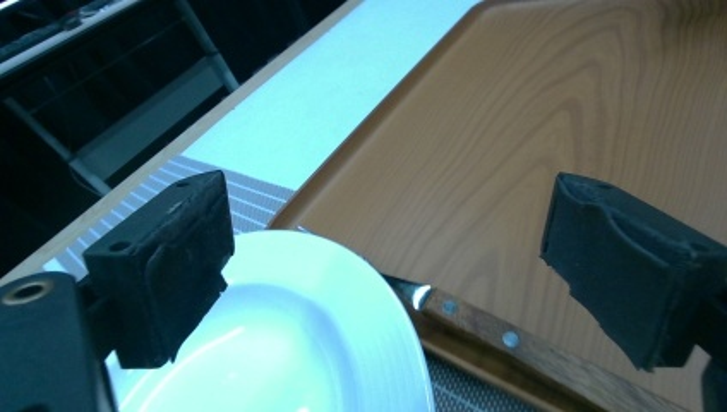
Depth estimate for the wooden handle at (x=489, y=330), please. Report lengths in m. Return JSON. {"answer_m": 0.148}
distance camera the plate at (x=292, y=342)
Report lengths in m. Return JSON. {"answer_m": 0.186}
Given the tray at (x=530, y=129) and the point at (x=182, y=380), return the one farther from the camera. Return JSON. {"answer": "tray at (x=530, y=129)"}
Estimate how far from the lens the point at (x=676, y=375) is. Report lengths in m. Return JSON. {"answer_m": 0.132}
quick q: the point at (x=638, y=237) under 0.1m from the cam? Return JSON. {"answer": true}
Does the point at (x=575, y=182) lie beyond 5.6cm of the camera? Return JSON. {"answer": true}
